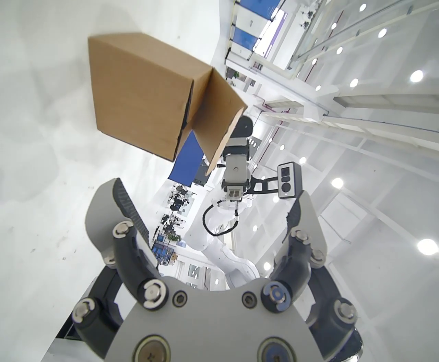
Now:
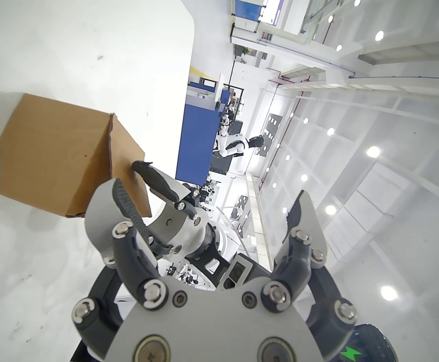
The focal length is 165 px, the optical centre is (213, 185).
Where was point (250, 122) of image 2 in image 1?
hidden
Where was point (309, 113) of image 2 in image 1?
[285, 141]
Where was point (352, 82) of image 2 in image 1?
[325, 119]
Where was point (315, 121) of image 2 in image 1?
[290, 149]
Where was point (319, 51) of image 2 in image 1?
[301, 87]
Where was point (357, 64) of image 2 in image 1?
[332, 104]
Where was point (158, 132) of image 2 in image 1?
hidden
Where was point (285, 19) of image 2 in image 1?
[275, 54]
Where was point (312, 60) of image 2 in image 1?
[294, 94]
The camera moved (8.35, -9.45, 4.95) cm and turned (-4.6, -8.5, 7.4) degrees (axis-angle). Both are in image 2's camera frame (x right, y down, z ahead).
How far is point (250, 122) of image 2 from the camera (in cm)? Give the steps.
In image 1: hidden, so can't triangulate
Depth ≈ 863.8 cm
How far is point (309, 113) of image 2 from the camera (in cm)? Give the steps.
In image 1: (285, 141)
Lens distortion: small
Corrected for the turn = (285, 141) rotated by (4.6, 8.5, -7.4) degrees = (311, 111)
Parallax in x = 311 - 309 = 2 px, too small to triangulate
Depth ≈ 854.1 cm
